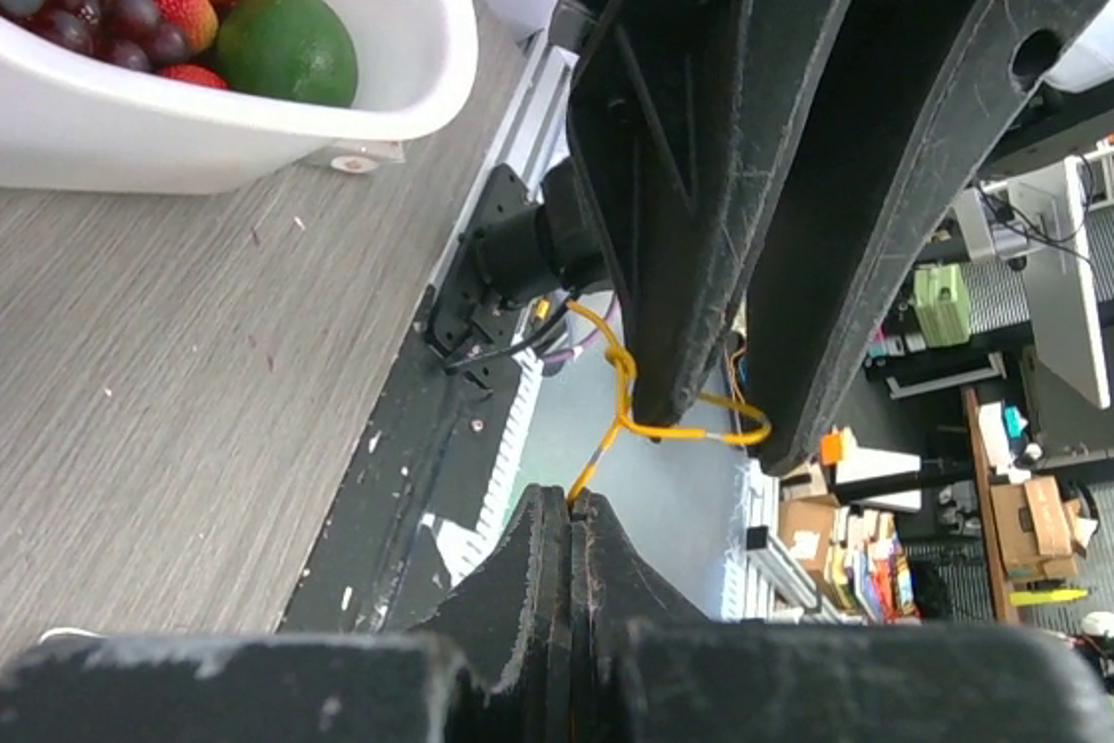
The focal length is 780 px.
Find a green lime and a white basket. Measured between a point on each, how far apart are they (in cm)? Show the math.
Green lime: pixel (284, 48), depth ≈ 35.7 cm
White basket: pixel (40, 118), depth ≈ 25.1 cm
Difference across the image ≈ 8.1 cm
Depth difference = 35.7 − 25.1 = 10.6 cm
Straight-line distance = √(difference across the image² + depth difference²) = √(8.1² + 10.6²) = 13.3 cm
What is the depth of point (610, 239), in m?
0.153
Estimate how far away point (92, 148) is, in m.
0.284
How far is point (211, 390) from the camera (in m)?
0.390
